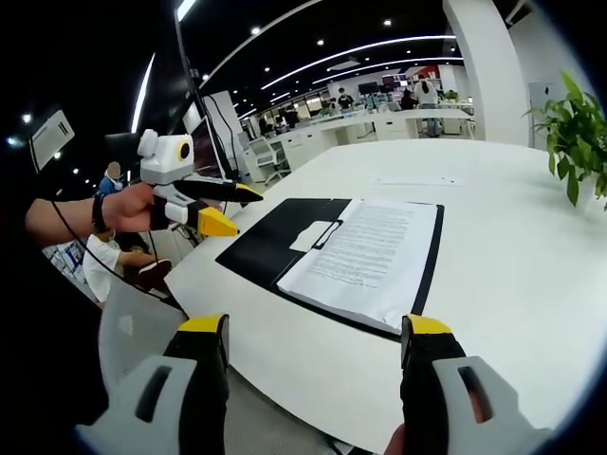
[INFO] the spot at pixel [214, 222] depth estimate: 20 centimeters.
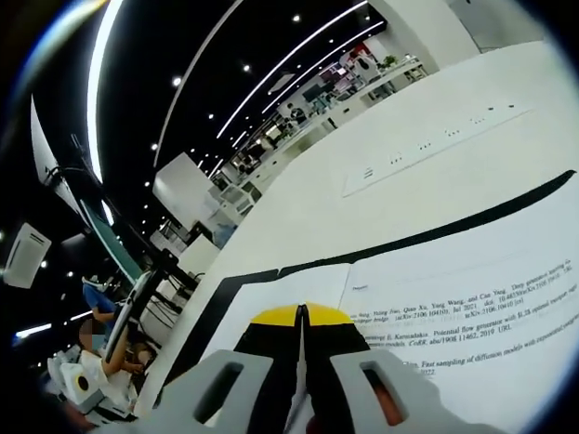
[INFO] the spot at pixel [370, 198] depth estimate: 20 centimeters.
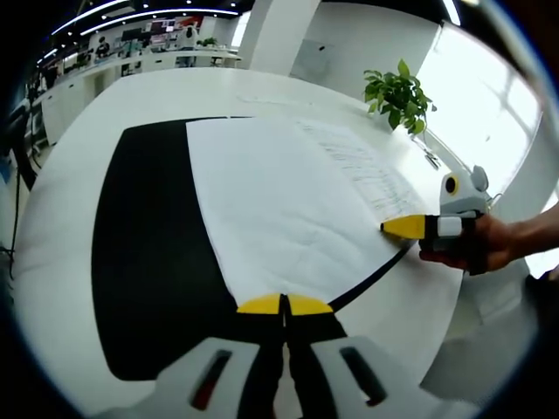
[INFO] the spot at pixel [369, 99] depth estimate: 77 centimeters.
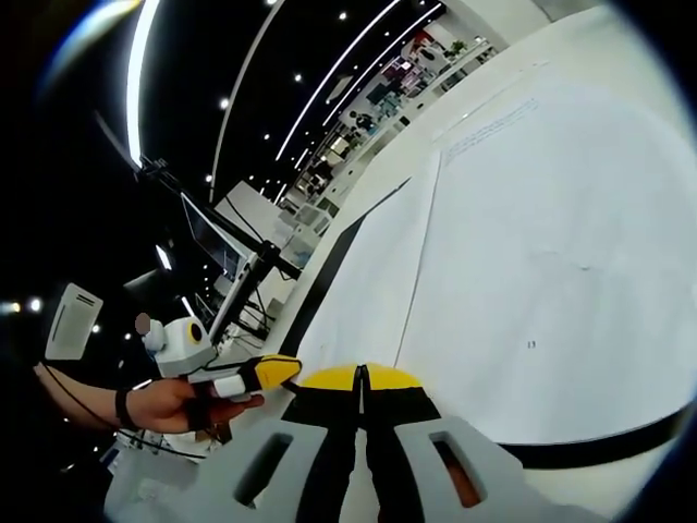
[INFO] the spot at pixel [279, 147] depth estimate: 490 centimeters.
